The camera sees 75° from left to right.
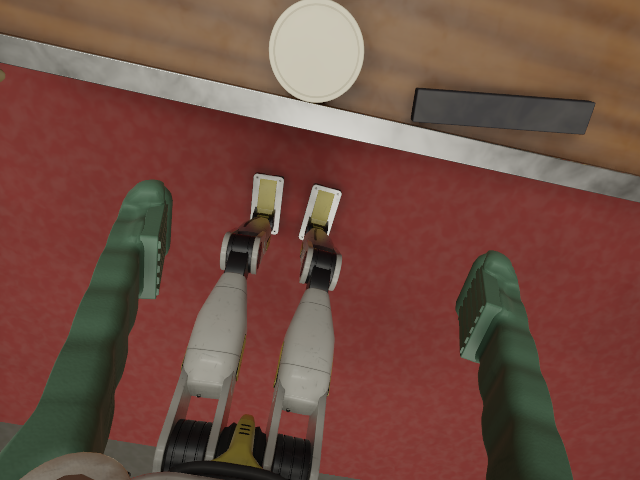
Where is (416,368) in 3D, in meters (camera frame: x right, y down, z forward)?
(0.429, 0.571, 1.837)

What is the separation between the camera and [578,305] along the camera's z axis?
5.458 ft

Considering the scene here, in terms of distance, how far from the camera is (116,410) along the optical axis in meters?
2.009

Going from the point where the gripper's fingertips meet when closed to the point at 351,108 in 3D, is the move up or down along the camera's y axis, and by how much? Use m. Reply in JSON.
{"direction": "up", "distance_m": 0.174}

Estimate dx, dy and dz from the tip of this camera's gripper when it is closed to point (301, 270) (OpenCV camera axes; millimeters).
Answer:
(-46, 71, 832)

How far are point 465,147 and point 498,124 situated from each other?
0.047 meters

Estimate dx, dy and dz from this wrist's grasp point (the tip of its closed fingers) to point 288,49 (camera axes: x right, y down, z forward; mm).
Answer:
(-35, -212, 275)

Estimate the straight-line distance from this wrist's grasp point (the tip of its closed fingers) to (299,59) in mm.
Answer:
346

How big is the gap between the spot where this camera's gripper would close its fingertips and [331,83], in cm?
34.1

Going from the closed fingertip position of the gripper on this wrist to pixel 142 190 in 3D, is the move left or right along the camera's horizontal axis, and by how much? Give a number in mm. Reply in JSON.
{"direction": "left", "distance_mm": 66}

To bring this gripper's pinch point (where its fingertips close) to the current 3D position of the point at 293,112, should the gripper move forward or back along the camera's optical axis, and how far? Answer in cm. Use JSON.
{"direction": "forward", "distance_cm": 35.2}

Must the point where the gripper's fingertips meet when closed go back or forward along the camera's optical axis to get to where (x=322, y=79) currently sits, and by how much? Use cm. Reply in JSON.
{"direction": "forward", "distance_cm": 28.8}

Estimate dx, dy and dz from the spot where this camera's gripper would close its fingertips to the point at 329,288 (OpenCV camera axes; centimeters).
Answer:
(2.2, 11.4, 82.7)

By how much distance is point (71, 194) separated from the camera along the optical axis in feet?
4.942

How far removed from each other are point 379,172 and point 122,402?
1.630 metres

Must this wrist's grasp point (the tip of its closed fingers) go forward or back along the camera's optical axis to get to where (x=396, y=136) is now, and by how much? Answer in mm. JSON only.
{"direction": "forward", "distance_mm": 362}

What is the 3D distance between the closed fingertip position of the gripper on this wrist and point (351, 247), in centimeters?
140.2

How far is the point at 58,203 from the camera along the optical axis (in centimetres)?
152.4

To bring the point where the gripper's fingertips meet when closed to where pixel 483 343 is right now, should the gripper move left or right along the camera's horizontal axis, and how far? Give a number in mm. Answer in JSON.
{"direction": "right", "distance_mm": 57}

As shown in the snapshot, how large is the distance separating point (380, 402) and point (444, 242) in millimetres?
864
